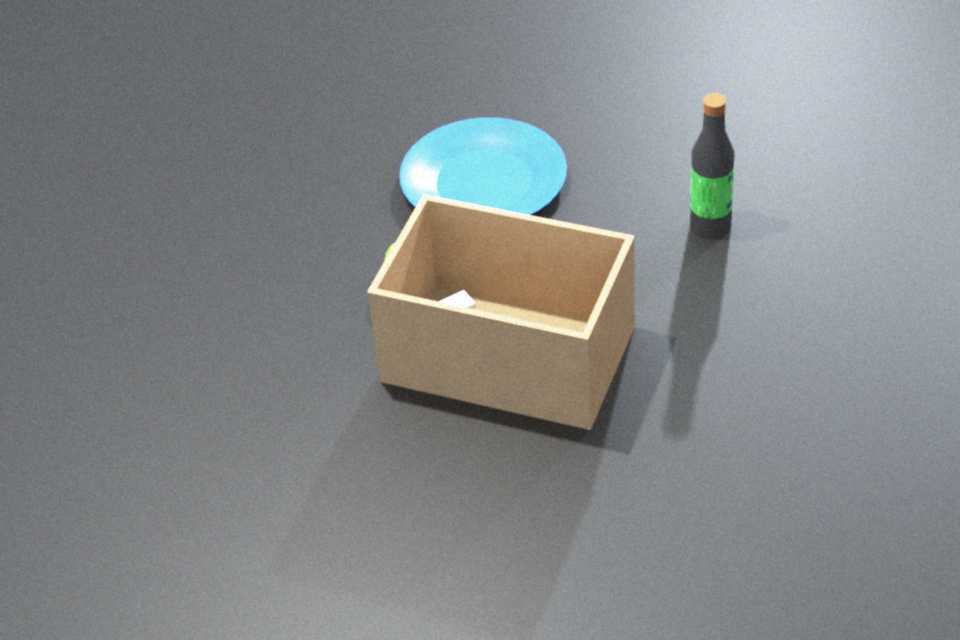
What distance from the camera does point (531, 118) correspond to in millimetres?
2948

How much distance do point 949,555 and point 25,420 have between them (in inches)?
48.24

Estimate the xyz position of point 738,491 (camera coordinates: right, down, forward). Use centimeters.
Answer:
(32.8, 21.7, 238.9)

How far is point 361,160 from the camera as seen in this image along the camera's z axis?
290.1 centimetres

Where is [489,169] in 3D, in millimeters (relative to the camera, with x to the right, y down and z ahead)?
(14, -228, 2861)

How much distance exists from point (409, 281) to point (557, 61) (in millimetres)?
644

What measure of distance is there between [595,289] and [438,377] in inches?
9.86

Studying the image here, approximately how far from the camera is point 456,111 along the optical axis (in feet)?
9.752

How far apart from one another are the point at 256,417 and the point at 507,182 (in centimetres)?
56.9

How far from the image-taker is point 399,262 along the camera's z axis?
98.91 inches

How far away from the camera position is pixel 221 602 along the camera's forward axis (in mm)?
2315

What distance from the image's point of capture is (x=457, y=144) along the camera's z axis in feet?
9.510

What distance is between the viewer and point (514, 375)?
2.457 metres

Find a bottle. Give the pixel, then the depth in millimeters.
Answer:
(712, 174), 2639 millimeters

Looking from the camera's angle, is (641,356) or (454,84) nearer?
(641,356)

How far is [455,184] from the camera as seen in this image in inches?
111.85

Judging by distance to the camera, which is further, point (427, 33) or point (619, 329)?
point (427, 33)

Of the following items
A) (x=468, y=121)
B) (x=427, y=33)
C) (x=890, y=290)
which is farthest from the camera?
(x=427, y=33)
